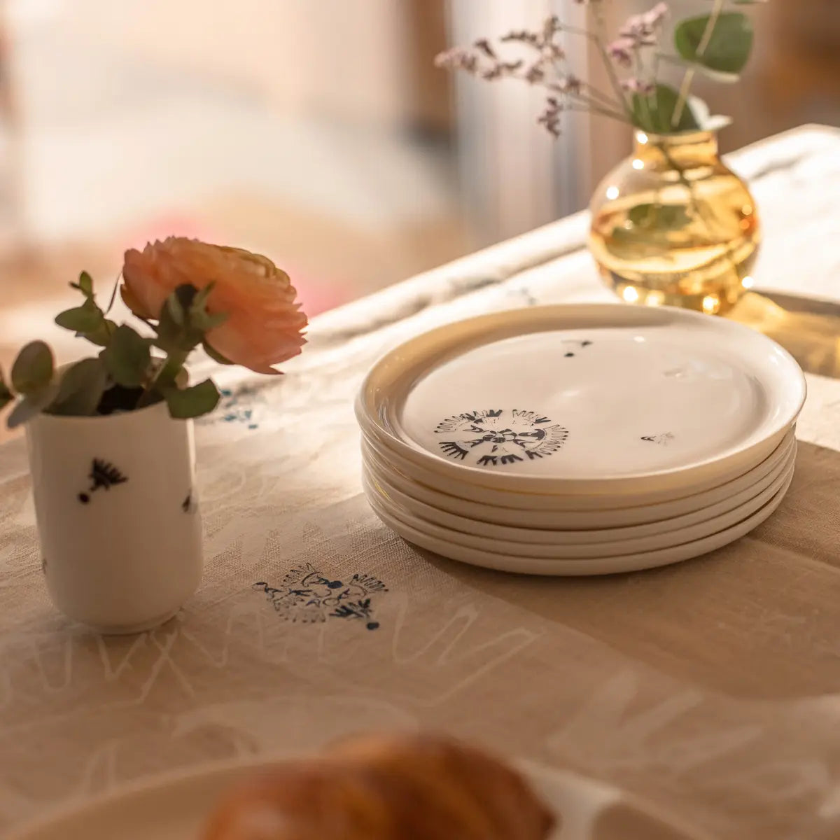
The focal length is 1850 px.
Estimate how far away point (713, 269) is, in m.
0.977
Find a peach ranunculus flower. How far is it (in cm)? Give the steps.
Location: (231, 295)
Edges: (127, 251), (305, 340)
Span in the image = √((305 − 127)² + (340 − 251)²) = 199 px
True span ≈ 7.6 cm
Depth = focal length × true span ÷ span in the image = 1850 × 7.6 ÷ 199 = 70.7 cm
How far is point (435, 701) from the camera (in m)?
0.701
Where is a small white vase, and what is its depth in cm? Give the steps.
Location: (117, 515)
Edges: (103, 417), (134, 631)
Span in the image = √((134 − 103)² + (631 − 417)²) = 216 px
True span ≈ 8.4 cm
Depth = focal length × true span ÷ span in the image = 1850 × 8.4 ÷ 216 = 71.9 cm
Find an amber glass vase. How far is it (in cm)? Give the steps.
Location: (675, 225)
Edges: (639, 131), (708, 312)
Span in the image = √((708 − 639)² + (312 − 131)²) = 194 px
True span ≈ 10.3 cm
Depth = focal length × true span ÷ span in the image = 1850 × 10.3 ÷ 194 = 98.2 cm
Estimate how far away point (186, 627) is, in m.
0.751
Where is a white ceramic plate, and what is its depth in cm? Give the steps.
Location: (584, 398)
Edges: (356, 404), (803, 398)
Span in the image = √((803 − 356)² + (404 − 398)²) = 447 px
True span ≈ 20.5 cm
Depth = focal length × true span ÷ span in the image = 1850 × 20.5 ÷ 447 = 84.8 cm
